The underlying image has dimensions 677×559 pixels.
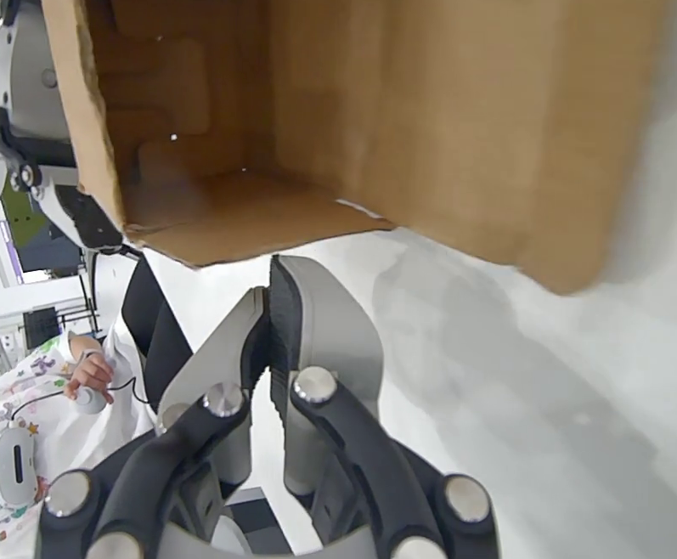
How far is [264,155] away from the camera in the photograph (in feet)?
0.54

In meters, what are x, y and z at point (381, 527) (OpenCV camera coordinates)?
(0.007, 0.039, 0.063)

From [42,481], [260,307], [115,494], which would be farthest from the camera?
[42,481]

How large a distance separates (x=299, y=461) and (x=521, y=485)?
7.2 centimetres

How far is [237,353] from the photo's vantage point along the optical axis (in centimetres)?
9.8

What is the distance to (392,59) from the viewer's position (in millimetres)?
114

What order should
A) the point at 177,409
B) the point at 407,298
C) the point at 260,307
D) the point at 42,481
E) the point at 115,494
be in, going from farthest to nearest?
the point at 42,481, the point at 407,298, the point at 260,307, the point at 177,409, the point at 115,494

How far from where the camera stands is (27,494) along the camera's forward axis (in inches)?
27.45

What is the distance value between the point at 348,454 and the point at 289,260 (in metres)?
0.06

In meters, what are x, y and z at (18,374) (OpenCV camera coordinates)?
(-0.723, 0.214, 0.809)

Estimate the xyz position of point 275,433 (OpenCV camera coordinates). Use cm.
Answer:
(-4.5, 10.8, 27.9)

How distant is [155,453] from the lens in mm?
68

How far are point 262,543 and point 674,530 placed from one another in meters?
0.53

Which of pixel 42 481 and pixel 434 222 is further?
pixel 42 481

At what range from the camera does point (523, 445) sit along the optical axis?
0.12 m

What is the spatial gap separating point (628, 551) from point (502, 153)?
0.10m

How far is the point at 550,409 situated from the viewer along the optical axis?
106mm

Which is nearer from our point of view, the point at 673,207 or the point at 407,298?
the point at 673,207

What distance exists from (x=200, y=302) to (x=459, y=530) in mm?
312

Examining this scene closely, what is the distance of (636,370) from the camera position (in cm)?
8.7

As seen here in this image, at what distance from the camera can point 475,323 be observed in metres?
0.12

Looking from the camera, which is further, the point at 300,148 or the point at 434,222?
the point at 300,148

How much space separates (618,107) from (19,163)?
213 mm
